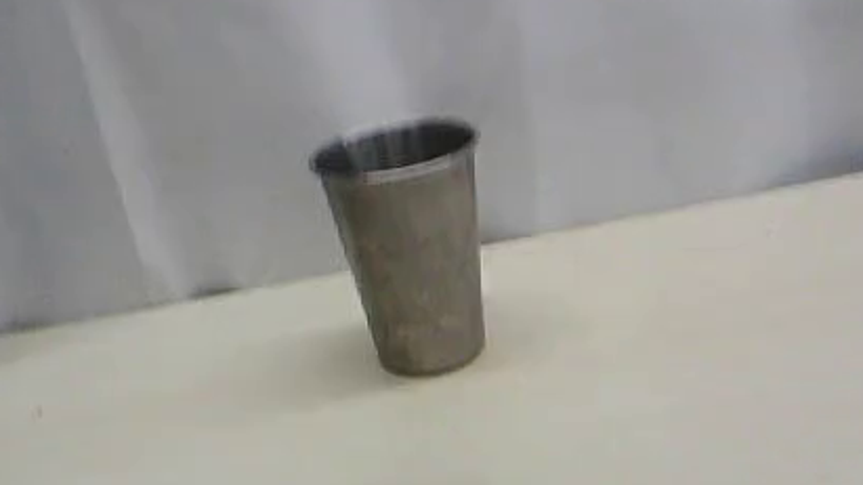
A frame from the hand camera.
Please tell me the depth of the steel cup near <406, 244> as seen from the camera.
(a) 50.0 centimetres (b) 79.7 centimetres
(a) 50.0 centimetres
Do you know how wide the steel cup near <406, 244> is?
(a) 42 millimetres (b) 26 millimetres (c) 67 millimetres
(c) 67 millimetres
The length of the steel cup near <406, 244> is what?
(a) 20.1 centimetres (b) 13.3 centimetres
(b) 13.3 centimetres
